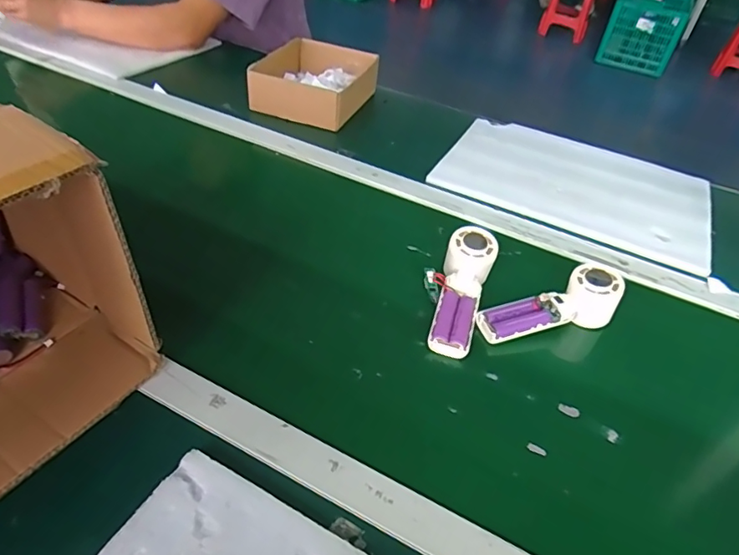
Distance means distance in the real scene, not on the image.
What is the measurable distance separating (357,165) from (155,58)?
54.9 centimetres

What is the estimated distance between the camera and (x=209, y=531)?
0.379 m

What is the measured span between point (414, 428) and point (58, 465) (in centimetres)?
29.9

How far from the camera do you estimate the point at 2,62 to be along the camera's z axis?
3.443 ft

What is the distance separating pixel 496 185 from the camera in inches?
31.27

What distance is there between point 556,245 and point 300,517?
0.485 meters

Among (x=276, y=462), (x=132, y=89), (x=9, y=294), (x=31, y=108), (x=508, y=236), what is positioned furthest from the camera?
(x=31, y=108)

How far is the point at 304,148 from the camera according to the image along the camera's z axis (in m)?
0.813

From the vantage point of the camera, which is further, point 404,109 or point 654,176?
point 404,109

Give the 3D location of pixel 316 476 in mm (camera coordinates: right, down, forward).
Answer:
(-45, 167, 430)

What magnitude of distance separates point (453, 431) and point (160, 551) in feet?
0.851

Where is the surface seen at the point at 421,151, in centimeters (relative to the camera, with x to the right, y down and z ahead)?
(8.6, -20.6, 84.1)

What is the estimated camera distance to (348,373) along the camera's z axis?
51.5cm

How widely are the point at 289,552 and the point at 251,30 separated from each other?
108.4cm

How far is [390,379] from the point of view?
20.24 inches

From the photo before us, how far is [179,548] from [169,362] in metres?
0.178

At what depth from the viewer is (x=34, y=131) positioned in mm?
360

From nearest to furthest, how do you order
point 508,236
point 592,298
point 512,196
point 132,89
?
1. point 592,298
2. point 508,236
3. point 512,196
4. point 132,89

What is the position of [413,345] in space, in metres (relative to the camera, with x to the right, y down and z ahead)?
(0.047, 0.073, 0.552)

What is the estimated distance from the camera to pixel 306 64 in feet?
3.366

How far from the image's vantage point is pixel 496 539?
15.98 inches

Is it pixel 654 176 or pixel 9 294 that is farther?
pixel 654 176

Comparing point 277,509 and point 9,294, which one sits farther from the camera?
point 9,294
